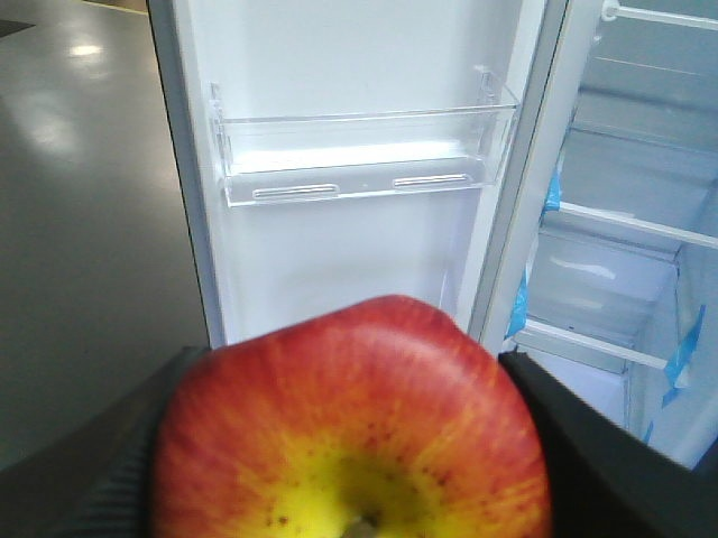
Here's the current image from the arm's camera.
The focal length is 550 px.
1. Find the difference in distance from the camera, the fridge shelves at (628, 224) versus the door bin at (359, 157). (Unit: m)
0.261
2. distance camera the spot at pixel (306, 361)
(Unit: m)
0.088
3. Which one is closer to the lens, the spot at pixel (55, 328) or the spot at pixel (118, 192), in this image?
spot at pixel (55, 328)
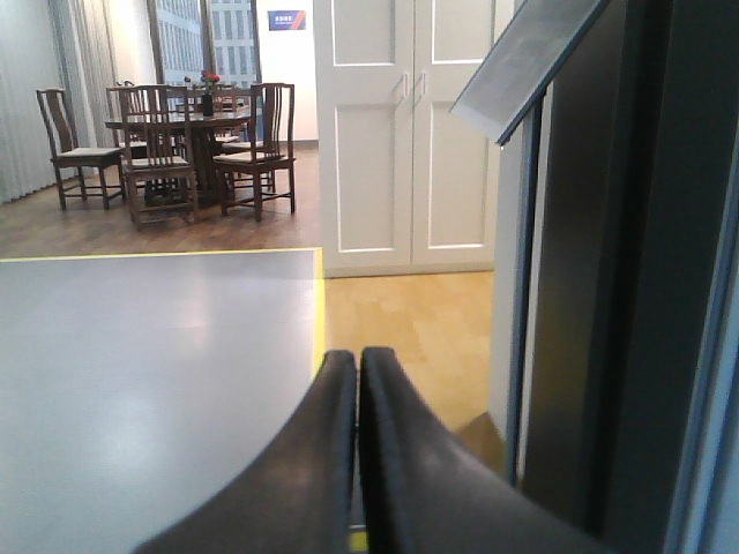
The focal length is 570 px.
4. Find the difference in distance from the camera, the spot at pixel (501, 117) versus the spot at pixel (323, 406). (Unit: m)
0.626
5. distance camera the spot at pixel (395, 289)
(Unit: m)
2.807
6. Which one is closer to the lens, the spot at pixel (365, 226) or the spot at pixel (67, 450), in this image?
spot at pixel (67, 450)
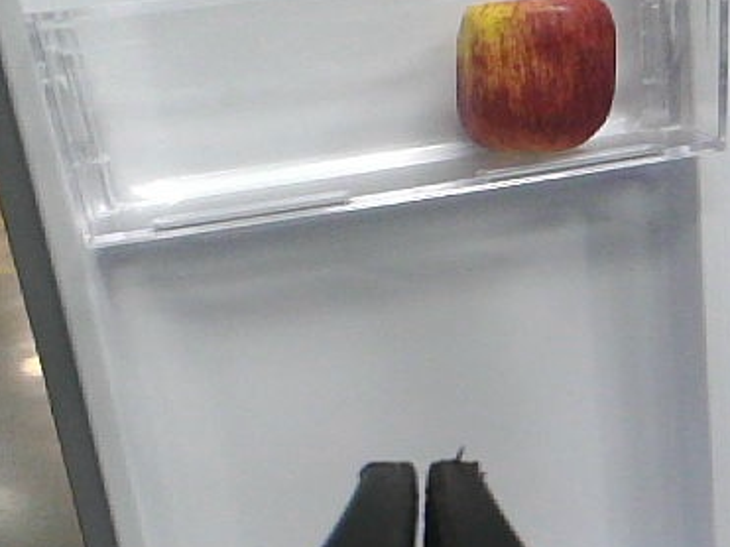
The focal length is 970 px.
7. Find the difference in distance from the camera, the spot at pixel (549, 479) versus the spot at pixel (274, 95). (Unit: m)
0.076
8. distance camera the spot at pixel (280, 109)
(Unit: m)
0.449
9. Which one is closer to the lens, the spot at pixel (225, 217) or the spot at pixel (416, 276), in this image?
spot at pixel (225, 217)
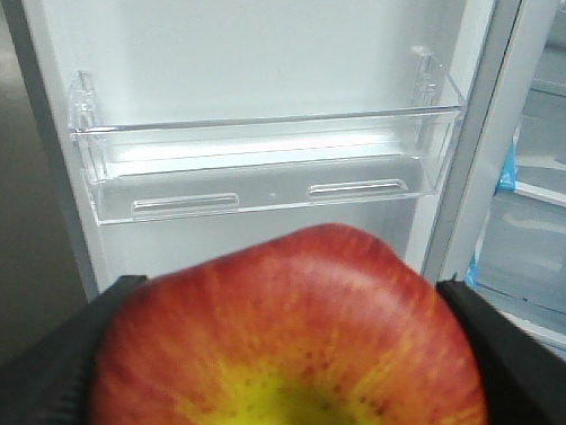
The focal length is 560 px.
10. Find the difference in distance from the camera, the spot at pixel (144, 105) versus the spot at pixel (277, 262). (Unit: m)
0.349
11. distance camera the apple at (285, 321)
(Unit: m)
0.084
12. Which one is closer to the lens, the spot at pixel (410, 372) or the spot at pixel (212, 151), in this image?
spot at pixel (410, 372)
